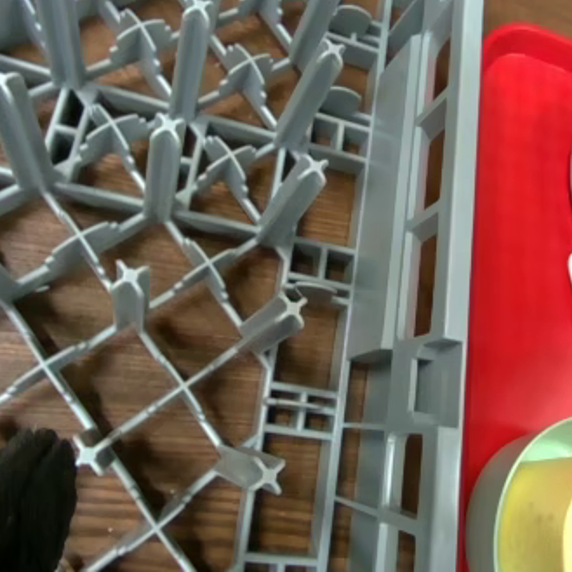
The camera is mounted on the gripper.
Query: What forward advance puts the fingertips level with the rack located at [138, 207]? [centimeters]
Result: Along the tool axis, the rack located at [138, 207] sits beyond the tool tip by 17.0 centimetres.
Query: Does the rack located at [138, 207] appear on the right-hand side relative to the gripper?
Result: nope
